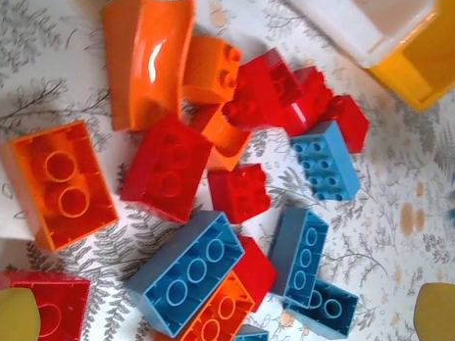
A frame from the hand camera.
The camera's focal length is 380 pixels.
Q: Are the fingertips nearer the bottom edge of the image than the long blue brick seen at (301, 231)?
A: Yes.
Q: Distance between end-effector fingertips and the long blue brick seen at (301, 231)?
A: Around 181 mm, I'd say.
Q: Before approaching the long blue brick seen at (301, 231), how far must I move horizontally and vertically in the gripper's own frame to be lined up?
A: Go 55 mm to the right and 87 mm down.
